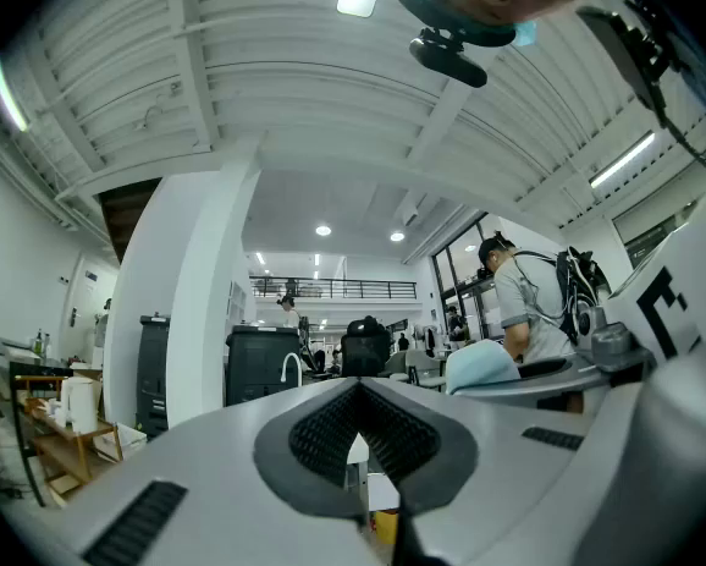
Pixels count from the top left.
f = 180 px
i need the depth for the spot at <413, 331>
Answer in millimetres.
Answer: 6611 mm
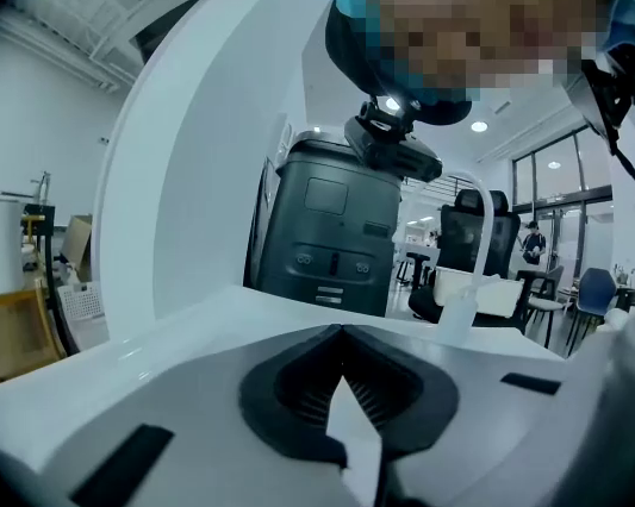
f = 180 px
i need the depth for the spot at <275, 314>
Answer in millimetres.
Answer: 316 mm
